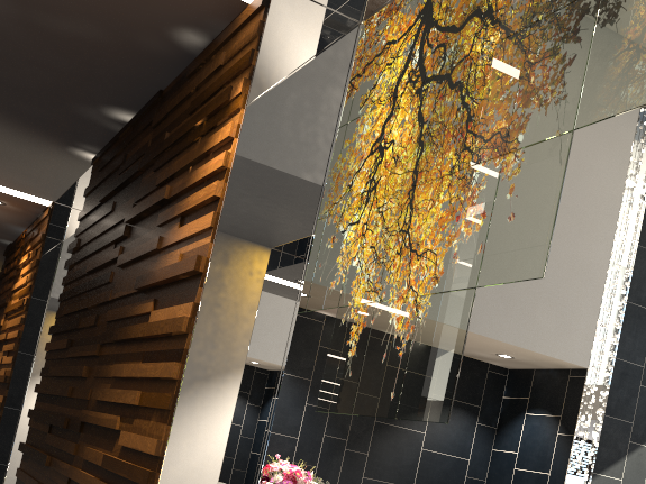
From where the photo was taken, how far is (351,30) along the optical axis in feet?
10.7

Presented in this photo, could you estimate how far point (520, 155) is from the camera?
3923mm

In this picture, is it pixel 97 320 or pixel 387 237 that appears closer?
pixel 97 320

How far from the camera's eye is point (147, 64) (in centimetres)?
409

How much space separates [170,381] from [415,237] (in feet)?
6.21

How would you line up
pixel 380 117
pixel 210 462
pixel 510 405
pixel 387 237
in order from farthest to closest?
pixel 510 405
pixel 380 117
pixel 387 237
pixel 210 462

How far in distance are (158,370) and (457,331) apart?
1.40m

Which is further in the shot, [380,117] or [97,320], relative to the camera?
[380,117]

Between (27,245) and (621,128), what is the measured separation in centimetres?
543

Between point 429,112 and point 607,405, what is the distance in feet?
16.6

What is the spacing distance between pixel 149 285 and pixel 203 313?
0.59 metres

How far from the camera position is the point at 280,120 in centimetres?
312

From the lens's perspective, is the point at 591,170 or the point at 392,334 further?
the point at 591,170

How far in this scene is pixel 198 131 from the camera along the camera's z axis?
348 cm

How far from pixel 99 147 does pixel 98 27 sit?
5.45 feet

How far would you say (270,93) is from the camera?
3113 mm

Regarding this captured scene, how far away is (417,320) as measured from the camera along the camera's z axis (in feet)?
14.1

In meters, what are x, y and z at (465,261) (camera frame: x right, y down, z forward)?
(0.60, 0.08, 4.06)

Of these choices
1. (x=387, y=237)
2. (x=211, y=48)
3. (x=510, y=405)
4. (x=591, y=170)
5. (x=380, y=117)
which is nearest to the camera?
(x=211, y=48)

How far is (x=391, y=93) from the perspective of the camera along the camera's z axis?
5338 mm

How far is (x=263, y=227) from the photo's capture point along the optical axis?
10.0 ft

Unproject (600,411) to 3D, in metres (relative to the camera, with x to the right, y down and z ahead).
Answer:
(2.61, 1.58, 8.83)

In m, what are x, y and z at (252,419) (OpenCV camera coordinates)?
(-0.22, 0.54, 2.95)
